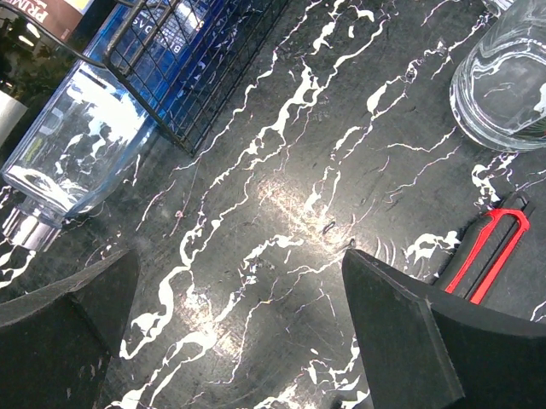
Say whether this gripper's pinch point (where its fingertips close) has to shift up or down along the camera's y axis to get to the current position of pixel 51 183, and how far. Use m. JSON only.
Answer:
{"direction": "up", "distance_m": 0.034}

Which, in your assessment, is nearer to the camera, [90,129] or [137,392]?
[90,129]

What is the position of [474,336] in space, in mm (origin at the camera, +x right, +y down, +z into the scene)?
(36, 23, 68)

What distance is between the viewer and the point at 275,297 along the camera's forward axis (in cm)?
29.0

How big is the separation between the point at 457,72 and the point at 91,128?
0.28 metres

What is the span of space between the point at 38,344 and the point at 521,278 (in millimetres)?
317

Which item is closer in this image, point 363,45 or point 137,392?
point 137,392

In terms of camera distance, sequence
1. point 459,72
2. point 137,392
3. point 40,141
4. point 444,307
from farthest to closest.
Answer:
point 459,72
point 137,392
point 40,141
point 444,307

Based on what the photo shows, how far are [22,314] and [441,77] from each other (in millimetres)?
332

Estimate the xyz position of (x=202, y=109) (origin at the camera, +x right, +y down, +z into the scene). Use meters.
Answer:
(-0.061, -0.082, 0.316)

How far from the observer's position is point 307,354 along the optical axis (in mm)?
283

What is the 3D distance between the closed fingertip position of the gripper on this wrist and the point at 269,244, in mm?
150

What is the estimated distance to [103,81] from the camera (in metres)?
0.24

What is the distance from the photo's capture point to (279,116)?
1.031 feet

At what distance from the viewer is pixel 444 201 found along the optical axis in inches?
11.73

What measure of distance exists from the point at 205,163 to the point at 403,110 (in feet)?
0.55

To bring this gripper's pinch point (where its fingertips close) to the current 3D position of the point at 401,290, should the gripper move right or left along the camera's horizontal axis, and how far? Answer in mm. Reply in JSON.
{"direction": "right", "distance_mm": 47}

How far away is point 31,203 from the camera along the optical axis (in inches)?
9.53

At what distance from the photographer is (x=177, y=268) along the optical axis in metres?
0.30

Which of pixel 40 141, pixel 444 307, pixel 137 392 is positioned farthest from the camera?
pixel 137 392

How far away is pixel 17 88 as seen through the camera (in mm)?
266

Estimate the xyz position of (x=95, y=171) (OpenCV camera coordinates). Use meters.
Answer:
(-0.119, -0.022, 0.239)

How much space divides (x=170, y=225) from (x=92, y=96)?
116mm

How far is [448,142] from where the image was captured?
30.5 cm

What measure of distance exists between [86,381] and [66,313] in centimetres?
2.4

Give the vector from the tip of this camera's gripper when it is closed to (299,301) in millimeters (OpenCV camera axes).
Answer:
(34, 55, 141)

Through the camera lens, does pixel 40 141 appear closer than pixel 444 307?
No
